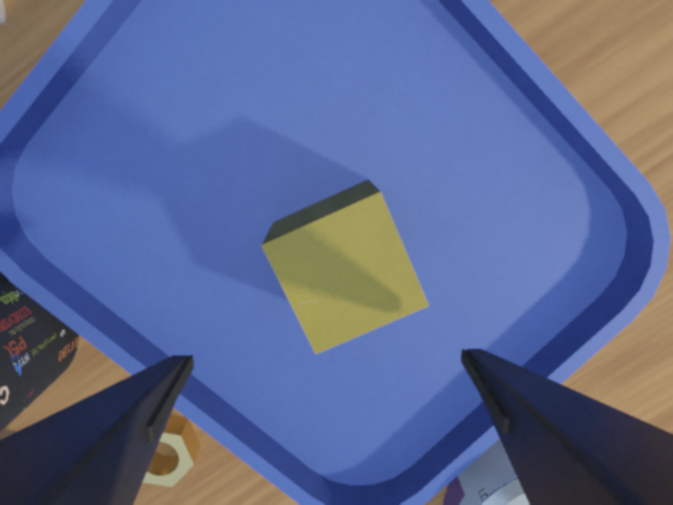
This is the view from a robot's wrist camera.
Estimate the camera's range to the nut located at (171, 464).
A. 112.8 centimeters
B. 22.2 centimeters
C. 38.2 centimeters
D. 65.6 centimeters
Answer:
B
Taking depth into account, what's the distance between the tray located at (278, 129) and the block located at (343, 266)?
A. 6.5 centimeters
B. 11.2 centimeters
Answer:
A
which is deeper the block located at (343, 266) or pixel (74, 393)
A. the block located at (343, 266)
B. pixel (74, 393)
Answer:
B
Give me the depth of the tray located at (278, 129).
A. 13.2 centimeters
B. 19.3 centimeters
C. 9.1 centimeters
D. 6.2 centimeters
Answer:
B
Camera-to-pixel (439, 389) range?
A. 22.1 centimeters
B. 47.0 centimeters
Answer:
A
